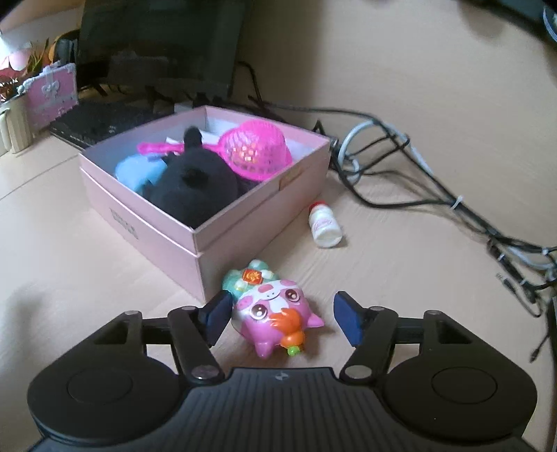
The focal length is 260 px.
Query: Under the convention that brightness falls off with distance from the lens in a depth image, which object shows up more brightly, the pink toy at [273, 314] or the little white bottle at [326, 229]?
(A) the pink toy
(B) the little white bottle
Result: (A)
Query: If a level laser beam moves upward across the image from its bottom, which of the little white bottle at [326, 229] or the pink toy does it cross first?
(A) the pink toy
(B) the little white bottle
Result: (A)
